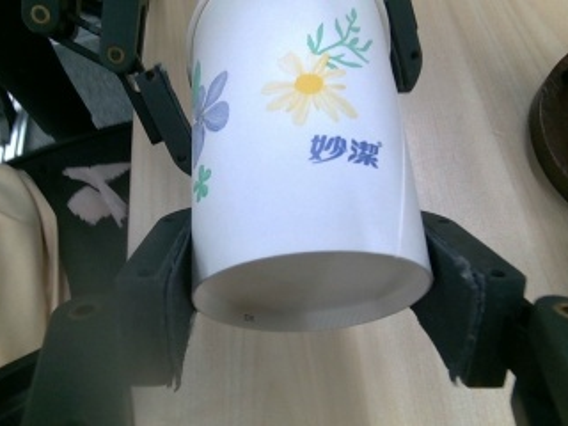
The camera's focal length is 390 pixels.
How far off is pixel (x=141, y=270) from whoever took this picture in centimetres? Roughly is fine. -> 7 centimeters
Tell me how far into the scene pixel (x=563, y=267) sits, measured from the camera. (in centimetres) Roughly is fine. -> 16 centimeters
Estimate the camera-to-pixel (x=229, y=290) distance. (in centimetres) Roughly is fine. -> 8 centimeters
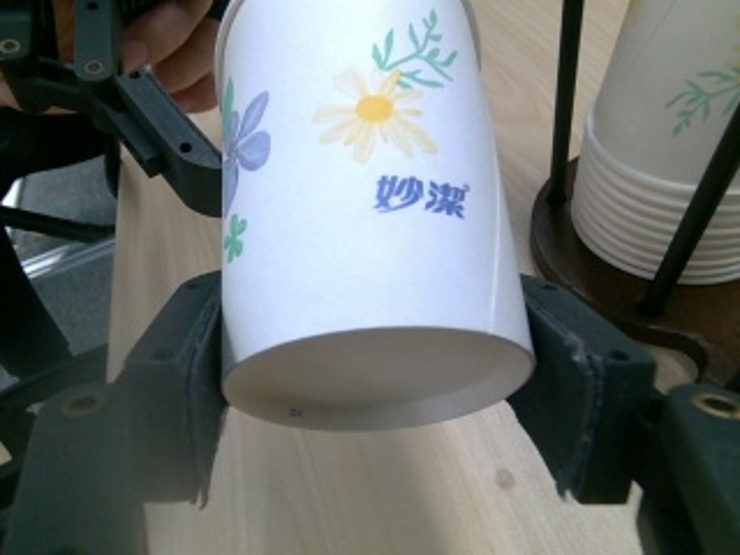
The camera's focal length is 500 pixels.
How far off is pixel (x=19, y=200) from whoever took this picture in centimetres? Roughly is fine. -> 146 centimeters
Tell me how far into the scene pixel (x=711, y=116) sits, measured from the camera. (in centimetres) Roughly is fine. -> 15 centimeters
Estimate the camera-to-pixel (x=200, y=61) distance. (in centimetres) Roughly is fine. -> 18 centimeters
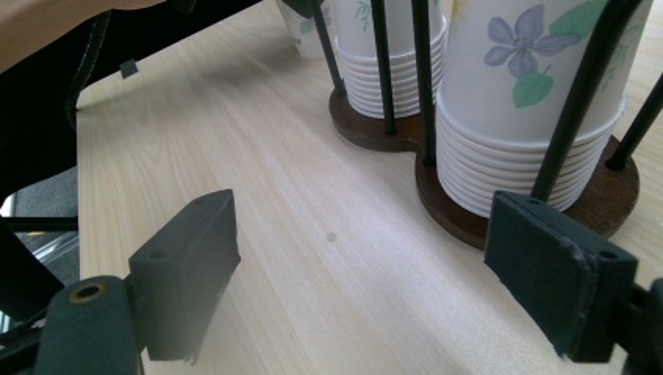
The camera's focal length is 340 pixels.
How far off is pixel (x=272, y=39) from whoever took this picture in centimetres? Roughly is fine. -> 39 centimeters
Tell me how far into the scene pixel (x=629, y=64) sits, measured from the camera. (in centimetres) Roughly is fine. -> 11 centimeters
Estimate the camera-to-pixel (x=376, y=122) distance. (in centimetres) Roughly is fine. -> 24 centimeters
